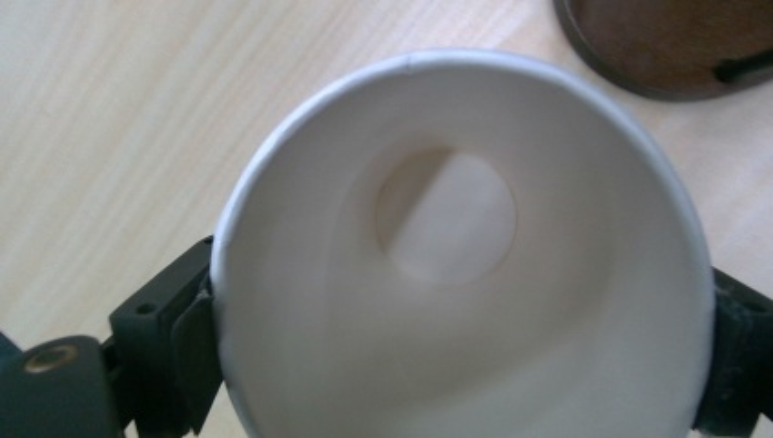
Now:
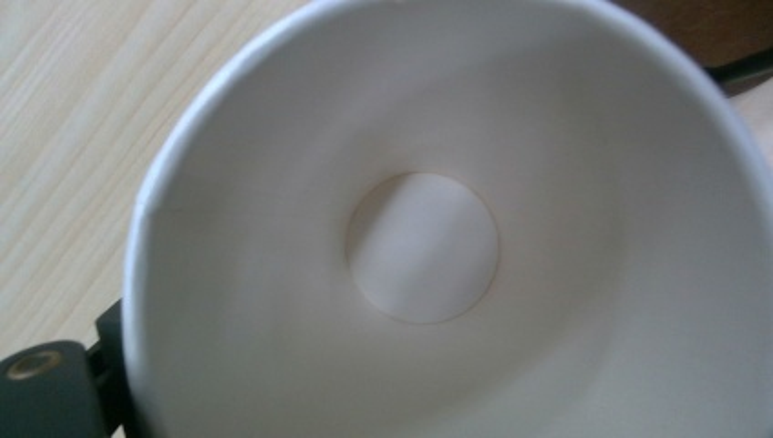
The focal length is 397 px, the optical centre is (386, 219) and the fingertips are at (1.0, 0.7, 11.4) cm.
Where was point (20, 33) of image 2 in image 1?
[108, 29]
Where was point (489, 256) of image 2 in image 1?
[508, 230]
